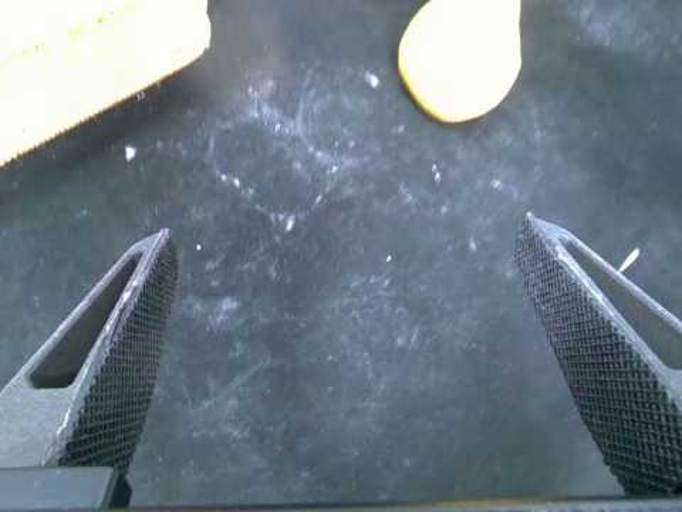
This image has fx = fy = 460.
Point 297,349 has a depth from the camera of 23 cm.
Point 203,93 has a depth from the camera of 26 cm.
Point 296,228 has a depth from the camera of 25 cm.
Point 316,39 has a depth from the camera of 29 cm.
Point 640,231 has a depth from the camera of 33 cm.
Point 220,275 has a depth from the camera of 23 cm.
